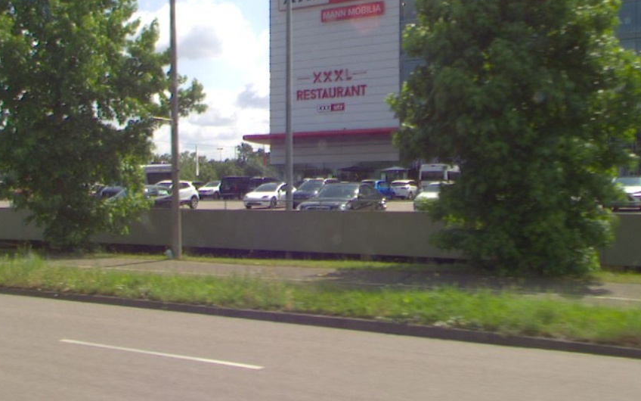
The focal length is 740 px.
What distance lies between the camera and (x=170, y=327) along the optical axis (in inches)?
382

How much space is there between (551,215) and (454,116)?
245 cm

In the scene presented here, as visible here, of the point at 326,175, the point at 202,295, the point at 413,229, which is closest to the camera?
the point at 202,295

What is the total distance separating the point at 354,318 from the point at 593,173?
20.6 feet

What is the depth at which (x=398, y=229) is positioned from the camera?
22.1 m

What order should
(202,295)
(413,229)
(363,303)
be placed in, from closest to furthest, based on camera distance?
(363,303) < (202,295) < (413,229)

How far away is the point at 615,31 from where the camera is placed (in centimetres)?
1390

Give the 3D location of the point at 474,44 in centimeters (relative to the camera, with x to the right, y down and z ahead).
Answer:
(283, -279, 1412)

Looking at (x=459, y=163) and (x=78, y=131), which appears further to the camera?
(x=78, y=131)

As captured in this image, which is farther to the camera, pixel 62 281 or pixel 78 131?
pixel 78 131

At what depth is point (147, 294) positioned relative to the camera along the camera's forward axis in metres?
11.9

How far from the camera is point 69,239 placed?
20375 millimetres

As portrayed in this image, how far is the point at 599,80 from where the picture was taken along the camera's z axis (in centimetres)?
1468

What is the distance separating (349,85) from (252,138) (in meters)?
11.7

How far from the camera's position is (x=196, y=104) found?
21.0 meters

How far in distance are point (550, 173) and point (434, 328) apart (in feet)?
15.9

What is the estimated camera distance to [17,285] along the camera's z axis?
13.3 metres

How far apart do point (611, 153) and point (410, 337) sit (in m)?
7.03

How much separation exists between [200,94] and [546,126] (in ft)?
32.5

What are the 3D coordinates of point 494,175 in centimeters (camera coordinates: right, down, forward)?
(317, -45, 1395)

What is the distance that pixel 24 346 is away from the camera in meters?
8.19

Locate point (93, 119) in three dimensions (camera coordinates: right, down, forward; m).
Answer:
(-6.63, -2.27, 21.17)

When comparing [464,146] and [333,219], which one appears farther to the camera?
[333,219]
